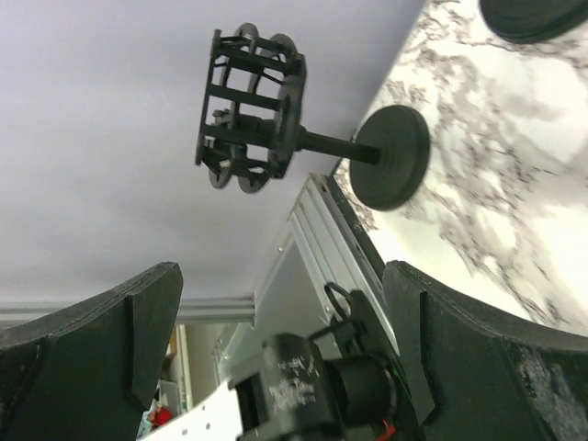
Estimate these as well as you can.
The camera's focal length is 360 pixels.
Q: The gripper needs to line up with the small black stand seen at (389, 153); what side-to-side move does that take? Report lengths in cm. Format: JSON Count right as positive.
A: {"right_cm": 9.9}
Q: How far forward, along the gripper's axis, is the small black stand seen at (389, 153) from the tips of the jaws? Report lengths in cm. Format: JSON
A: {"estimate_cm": 20.0}
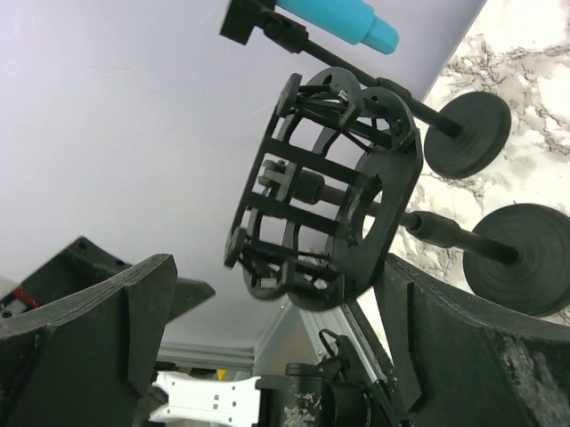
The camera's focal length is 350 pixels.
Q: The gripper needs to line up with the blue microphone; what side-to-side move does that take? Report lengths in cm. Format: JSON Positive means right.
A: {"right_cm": 5.7}
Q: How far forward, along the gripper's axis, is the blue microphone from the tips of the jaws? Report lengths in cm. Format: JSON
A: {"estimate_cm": 21.5}
